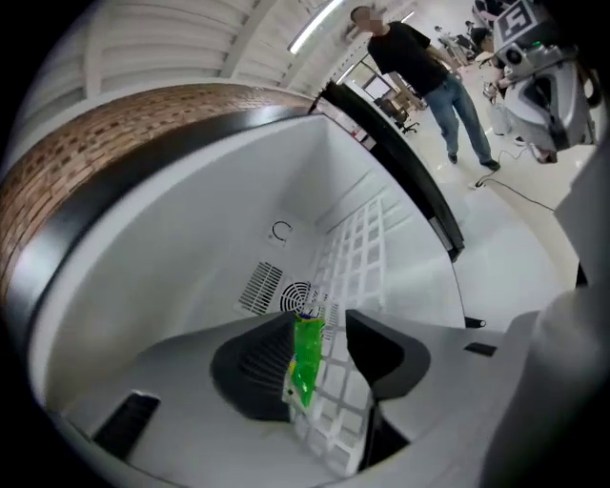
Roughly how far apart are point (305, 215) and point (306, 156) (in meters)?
0.132

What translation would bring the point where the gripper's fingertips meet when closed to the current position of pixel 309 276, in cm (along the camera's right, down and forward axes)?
(-2.3, 2.0, 17.8)

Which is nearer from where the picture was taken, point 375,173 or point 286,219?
point 375,173

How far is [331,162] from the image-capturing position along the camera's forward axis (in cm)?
21.6

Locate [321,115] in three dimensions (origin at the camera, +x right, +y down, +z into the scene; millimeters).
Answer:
(7, -177, 166)

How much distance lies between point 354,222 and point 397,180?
0.108 meters

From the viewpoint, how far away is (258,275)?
233 mm

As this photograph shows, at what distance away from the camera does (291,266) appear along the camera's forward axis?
27.9 cm

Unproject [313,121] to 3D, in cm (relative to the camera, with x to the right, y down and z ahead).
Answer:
(-0.5, -14.9, 14.9)

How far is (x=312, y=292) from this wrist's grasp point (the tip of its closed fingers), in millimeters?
157

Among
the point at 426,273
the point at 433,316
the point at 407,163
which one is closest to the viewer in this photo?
the point at 407,163

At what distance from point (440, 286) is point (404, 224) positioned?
0.185 meters

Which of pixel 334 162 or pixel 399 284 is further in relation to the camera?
pixel 399 284

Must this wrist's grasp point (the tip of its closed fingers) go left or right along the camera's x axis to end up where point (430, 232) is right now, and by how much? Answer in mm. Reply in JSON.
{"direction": "right", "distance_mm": 232}

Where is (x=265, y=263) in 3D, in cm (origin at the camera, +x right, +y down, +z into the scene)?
(-9.3, 4.1, 25.1)

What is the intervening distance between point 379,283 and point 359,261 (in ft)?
0.129

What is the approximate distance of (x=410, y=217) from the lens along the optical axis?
0.828ft

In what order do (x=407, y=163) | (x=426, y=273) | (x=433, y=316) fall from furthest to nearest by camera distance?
(x=426, y=273) → (x=433, y=316) → (x=407, y=163)

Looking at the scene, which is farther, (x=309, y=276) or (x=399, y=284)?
(x=399, y=284)

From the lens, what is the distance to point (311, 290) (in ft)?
0.866

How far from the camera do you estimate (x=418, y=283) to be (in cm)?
32.1

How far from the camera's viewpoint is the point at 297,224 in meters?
0.328

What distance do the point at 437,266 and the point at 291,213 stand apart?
38.5 cm

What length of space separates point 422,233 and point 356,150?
0.216 metres

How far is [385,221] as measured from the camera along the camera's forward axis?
0.274 m

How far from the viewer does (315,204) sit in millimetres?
288

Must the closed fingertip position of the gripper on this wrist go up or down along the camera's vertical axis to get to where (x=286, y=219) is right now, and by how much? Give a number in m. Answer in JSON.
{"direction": "up", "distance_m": 0.101}
